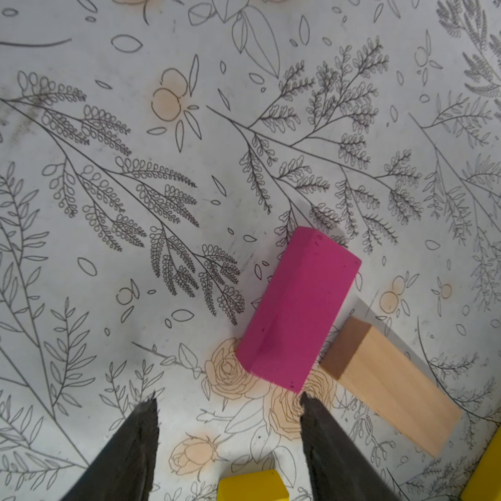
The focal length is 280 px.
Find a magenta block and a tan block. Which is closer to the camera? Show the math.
Magenta block: pixel (299, 309), depth: about 11.5 cm
Tan block: pixel (390, 386), depth: about 13.7 cm
Depths: 11.5 < 13.7
Answer: magenta block
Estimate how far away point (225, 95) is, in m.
0.11
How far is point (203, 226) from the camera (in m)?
0.11
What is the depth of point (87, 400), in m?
0.11
